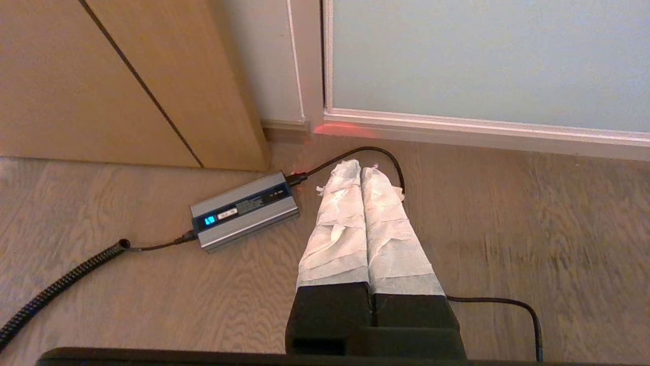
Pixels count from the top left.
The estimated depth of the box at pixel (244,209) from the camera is 70 cm.
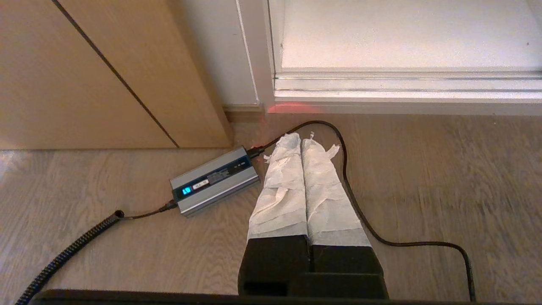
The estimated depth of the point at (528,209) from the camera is 67 cm.
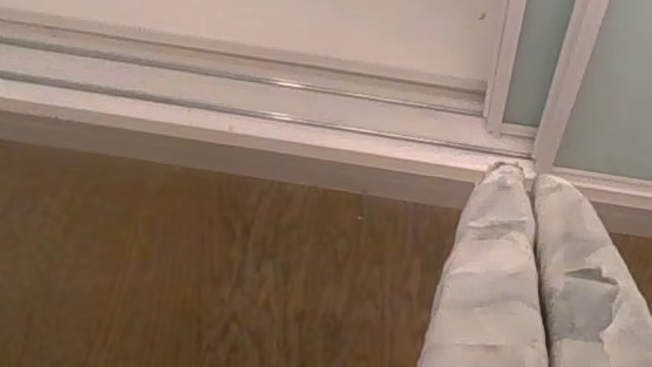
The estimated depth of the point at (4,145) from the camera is 84 cm.
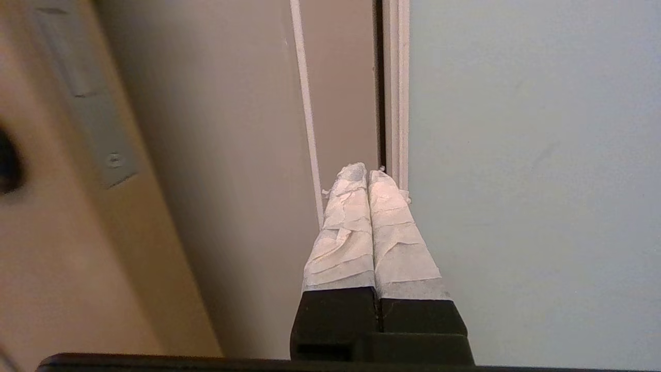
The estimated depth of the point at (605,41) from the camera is 25 cm.
